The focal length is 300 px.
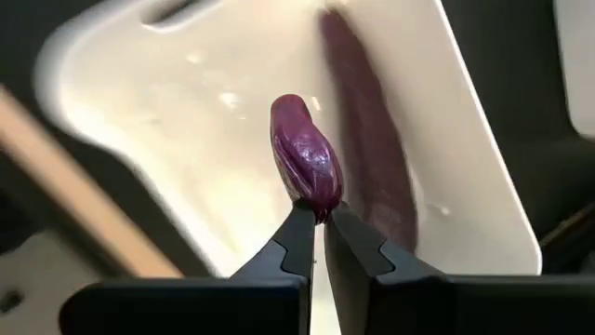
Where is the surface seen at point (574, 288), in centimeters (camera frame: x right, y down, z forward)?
(3.2, 1.4, 3.5)

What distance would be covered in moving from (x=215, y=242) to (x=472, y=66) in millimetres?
218

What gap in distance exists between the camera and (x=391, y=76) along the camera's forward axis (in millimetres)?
204

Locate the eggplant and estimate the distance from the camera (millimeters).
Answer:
(305,159), 102 millimeters

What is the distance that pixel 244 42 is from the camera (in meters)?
0.186

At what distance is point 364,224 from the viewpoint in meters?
0.083

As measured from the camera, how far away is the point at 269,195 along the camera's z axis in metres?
0.205

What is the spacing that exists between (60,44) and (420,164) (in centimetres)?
24.2

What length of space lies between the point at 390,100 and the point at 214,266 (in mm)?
168

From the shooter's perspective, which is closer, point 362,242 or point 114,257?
point 362,242

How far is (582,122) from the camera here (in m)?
0.223

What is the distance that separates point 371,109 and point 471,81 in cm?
7.7

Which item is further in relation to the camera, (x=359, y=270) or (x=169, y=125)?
(x=169, y=125)

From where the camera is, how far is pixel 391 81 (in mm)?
204

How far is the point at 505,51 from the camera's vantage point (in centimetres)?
21.2

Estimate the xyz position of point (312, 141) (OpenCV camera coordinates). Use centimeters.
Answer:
(0.6, -0.8, 10.5)

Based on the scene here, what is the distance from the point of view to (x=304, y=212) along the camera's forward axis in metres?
0.092

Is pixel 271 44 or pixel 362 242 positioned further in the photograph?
pixel 271 44
